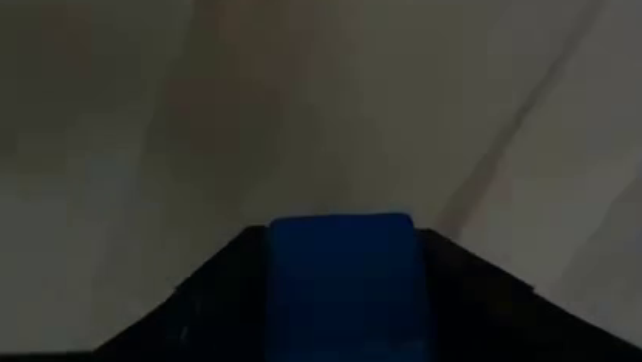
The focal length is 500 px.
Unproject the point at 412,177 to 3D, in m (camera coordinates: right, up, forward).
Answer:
(0.024, 0.001, 0.137)

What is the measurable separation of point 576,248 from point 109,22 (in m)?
0.149

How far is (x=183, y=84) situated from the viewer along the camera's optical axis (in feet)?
0.366

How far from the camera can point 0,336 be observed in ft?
0.433

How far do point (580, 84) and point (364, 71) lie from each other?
0.060 meters

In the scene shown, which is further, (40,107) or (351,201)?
(351,201)

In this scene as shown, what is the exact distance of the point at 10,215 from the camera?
0.117 metres

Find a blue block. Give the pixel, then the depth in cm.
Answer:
(345,299), 8.5 cm

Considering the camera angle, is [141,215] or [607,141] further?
[607,141]

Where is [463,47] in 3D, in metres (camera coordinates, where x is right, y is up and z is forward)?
(0.034, 0.032, 0.122)

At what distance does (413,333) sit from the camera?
0.272 ft

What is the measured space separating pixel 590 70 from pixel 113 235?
13.0 centimetres

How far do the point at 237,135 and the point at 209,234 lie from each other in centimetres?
2.9

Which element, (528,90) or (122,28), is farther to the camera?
(528,90)

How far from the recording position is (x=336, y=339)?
0.082 metres

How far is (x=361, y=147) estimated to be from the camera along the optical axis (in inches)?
5.09

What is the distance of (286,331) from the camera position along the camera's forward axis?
8.3 cm

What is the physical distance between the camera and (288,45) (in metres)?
0.113
